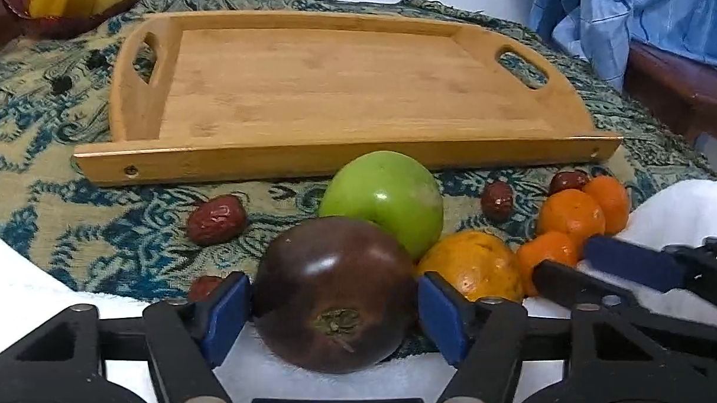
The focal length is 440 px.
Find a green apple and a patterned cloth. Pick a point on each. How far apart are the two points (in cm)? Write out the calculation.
Green apple: at (383, 200), depth ≈ 18.7 cm
Patterned cloth: at (14, 155), depth ≈ 24.3 cm
Difference across the image ≈ 24.2 cm
Depth difference = 24.3 - 18.7 = 5.6 cm
Distance = sqrt(difference across the image^2 + depth difference^2) = sqrt(24.2^2 + 5.6^2) = 24.8 cm
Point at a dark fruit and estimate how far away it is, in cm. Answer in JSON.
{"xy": [336, 294], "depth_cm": 13.6}
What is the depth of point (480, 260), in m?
0.169
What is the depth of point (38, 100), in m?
0.308
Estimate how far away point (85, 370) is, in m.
0.065
